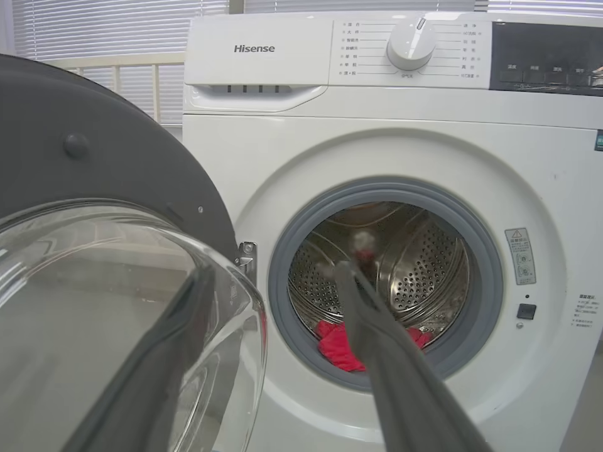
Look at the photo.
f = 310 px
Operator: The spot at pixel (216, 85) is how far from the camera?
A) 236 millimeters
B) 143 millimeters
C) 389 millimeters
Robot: C
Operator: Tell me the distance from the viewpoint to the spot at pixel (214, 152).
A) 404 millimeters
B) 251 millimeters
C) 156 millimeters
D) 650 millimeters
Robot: A
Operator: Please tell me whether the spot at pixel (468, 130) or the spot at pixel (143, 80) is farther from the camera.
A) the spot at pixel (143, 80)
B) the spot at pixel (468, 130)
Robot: A
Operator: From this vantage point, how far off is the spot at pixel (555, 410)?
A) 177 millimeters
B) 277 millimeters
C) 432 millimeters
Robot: C
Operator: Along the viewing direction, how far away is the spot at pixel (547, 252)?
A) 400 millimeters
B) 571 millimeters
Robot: A
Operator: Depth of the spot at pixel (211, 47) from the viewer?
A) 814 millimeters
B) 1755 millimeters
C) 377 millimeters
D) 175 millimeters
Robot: C
